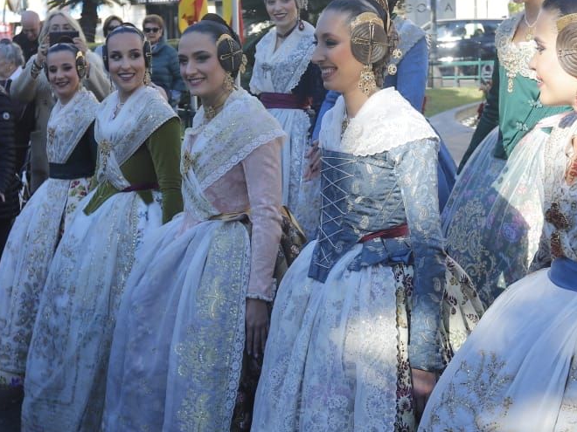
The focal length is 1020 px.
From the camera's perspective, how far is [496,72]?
478cm

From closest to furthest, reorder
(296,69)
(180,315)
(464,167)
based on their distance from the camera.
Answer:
(180,315)
(464,167)
(296,69)

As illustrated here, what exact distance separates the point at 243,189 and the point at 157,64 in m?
6.31

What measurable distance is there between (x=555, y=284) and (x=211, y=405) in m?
1.45

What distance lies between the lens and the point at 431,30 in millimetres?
26413

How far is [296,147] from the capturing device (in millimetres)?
5991

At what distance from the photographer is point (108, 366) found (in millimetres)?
4071

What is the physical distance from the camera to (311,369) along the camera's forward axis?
10.2ft

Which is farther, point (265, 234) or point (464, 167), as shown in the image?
point (464, 167)

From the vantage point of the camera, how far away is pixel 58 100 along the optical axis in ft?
18.0

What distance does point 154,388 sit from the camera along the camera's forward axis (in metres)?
3.77

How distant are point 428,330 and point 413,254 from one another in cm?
23

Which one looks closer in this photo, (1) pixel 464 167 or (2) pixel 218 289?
(2) pixel 218 289

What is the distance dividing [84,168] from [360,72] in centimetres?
240

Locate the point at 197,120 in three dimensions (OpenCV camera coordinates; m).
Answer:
(-0.36, -0.37, 3.97)

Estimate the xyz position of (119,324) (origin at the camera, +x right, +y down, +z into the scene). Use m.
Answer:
(-0.66, 0.42, 3.94)

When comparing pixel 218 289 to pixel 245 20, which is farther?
pixel 245 20

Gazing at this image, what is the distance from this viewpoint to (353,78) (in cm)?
325

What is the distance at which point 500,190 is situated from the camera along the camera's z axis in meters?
4.28

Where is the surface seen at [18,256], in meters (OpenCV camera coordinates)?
(-1.43, 0.21, 5.34)

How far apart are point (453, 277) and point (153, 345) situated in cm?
119

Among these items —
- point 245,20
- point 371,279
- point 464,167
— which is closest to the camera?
point 371,279

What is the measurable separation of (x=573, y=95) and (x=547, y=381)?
72cm
